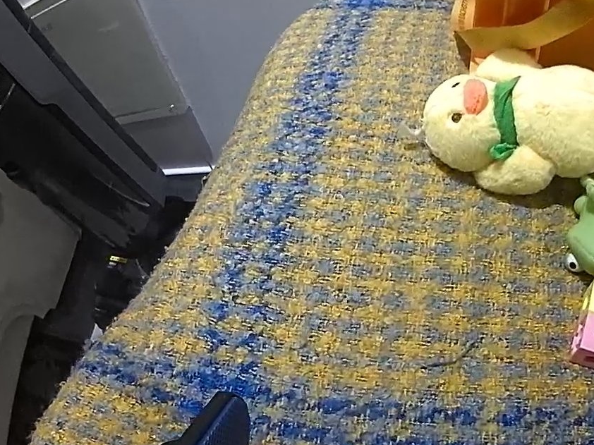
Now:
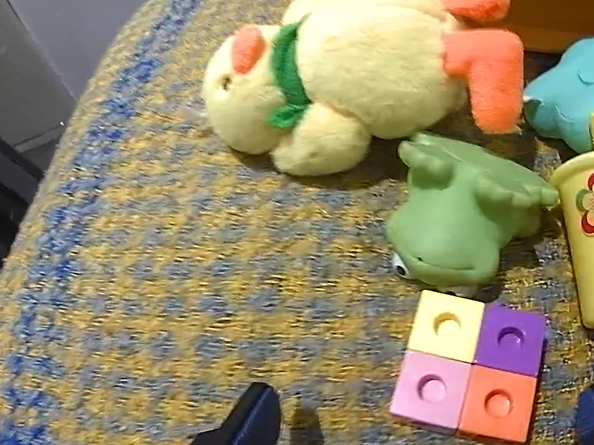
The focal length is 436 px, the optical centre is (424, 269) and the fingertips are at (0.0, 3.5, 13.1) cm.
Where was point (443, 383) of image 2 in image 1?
out of view
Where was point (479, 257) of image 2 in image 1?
out of view
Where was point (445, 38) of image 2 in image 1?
out of view
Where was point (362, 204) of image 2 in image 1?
[541, 219]
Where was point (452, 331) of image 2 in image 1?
out of view
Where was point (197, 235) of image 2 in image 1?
[418, 224]
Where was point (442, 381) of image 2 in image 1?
out of view
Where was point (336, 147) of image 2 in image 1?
[535, 178]
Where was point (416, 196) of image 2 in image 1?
[589, 218]
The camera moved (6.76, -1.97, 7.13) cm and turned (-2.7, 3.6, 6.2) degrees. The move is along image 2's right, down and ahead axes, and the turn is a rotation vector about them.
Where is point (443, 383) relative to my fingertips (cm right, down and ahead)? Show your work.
In image 1: out of view, so can't triangulate
Estimated depth ≈ 11.5 cm
Right of the camera = (x − centre x) × depth ÷ focal length = (443 − 424) × 11.5 ÷ 436 = 0.5 cm
Down from the camera = (y − centre y) × depth ÷ focal length = (383 − 269) × 11.5 ÷ 436 = 3.0 cm
From the fingertips = (right, down, depth) − fingertips = (0.5, 3.0, 11.5) − (0.0, 3.5, 13.1) = (0.5, -0.5, -1.6) cm
Between the fingers? yes
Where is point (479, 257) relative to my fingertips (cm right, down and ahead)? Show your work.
In image 1: out of view, so can't triangulate
Estimated depth ≈ 12.8 cm
Right of the camera = (x − centre x) × depth ÷ focal length = (479 − 424) × 12.8 ÷ 436 = 1.6 cm
Down from the camera = (y − centre y) × depth ÷ focal length = (257 − 269) × 12.8 ÷ 436 = -0.4 cm
From the fingertips = (right, down, depth) − fingertips = (1.6, -0.4, 12.8) − (0.0, 3.5, 13.1) = (1.6, -3.9, -0.3) cm
Between the fingers? no
